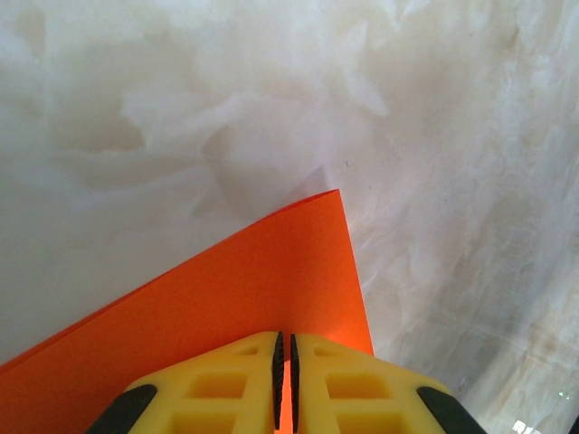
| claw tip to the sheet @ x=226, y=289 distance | 1 inch |
